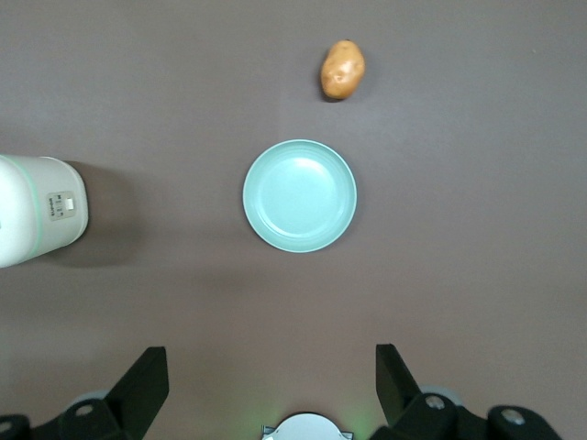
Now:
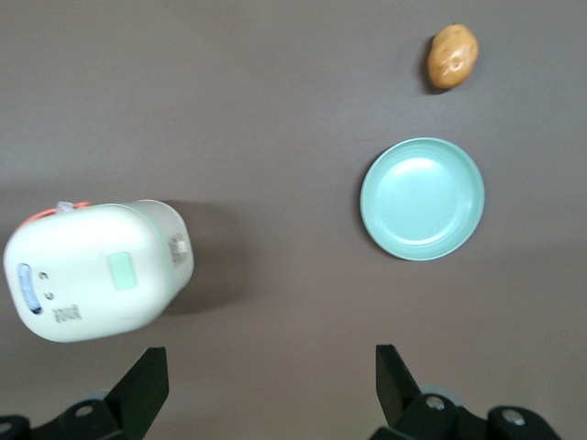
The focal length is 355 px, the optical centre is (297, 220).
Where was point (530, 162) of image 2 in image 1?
[407, 178]
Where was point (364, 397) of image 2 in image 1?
[231, 367]
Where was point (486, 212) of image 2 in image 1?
[361, 217]
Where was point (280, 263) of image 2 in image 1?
[168, 234]
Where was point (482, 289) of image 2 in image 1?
[350, 287]
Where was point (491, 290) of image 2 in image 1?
[357, 289]
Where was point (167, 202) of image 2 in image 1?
[70, 162]
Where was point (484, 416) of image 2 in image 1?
on the gripper
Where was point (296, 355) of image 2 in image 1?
[174, 319]
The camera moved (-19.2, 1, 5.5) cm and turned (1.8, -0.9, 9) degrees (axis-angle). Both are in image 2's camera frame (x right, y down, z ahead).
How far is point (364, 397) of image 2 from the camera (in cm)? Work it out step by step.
Same point in image 1: (231, 367)
Lens distortion: small
Without the rotation = (231, 367) rotated by (-1.8, 0.9, -9) degrees = (261, 388)
Shift in x = 261 - 364 = -103 px
Pixels from centre = 261 - 297 = -36 px
Depth = (focal length × move right - pixels from centre × move ahead) / shift = (355 × (-19.2) - (-36) × 5.5) / (-103) = (-6816 - (-198)) / (-103) = -6618 / (-103) = 64.3 cm
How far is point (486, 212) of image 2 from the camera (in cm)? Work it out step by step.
Same point in image 1: (361, 217)
Lens distortion: small
Without the rotation = (361, 217) rotated by (-1.8, 0.9, -9) degrees = (366, 218)
Shift in x = 366 - 486 = -120 px
Pixels from centre = 366 - 297 = 69 px
Depth = (focal length × move right - pixels from centre × move ahead) / shift = (355 × (-19.2) - 69 × 5.5) / (-120) = (-6816 - 379.5) / (-120) = -7195.5 / (-120) = 60.0 cm
